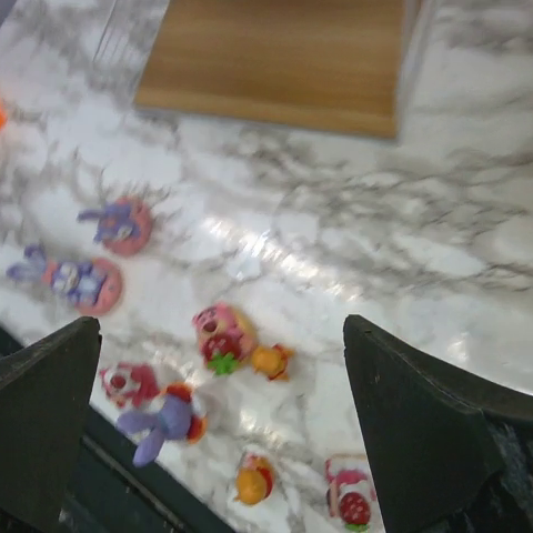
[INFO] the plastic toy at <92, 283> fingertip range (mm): 326
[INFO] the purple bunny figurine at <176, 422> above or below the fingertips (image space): below
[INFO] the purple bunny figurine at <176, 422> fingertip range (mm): 215
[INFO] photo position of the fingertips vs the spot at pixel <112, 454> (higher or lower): higher
